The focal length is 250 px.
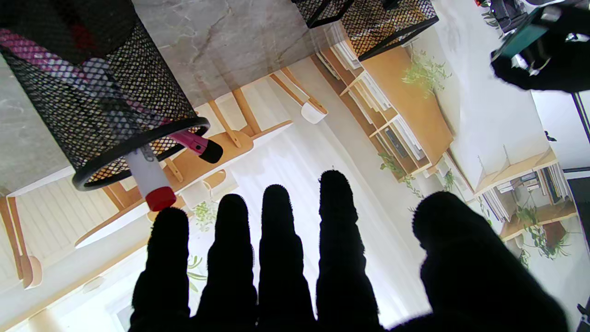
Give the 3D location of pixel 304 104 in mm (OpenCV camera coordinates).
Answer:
(33, -132, 524)

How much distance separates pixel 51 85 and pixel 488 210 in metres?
0.855

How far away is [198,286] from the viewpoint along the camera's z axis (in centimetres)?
40.2

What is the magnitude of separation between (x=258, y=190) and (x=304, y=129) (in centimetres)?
15.7

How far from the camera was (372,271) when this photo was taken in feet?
1.529

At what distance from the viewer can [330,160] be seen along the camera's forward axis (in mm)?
503

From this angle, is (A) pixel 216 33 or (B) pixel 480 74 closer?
(A) pixel 216 33

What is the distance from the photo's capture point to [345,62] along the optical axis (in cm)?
57.8

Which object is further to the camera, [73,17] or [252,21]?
[252,21]

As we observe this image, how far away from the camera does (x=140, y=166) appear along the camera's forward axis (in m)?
0.128

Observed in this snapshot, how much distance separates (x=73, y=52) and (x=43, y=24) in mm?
19

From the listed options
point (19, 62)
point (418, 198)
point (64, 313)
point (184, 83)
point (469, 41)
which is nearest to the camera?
point (19, 62)

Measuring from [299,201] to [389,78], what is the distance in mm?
381

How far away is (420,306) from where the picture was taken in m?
0.476

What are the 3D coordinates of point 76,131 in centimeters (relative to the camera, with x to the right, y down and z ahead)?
(-11.8, -2.1, 13.9)

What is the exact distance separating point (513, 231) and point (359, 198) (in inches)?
21.67

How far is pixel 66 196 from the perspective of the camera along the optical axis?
1.312 ft

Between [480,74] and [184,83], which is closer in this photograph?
[184,83]

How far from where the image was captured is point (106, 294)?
38.9cm

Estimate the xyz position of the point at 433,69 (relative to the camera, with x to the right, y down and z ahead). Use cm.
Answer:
(38.3, -26.1, 66.2)

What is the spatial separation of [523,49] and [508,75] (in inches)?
1.19

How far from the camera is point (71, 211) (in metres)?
0.398

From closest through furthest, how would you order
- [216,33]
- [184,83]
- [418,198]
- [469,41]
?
1. [216,33]
2. [184,83]
3. [418,198]
4. [469,41]
